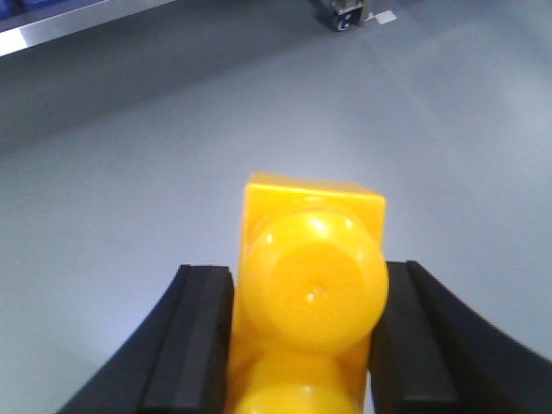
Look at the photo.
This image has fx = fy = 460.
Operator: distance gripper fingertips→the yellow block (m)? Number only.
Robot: 0.030
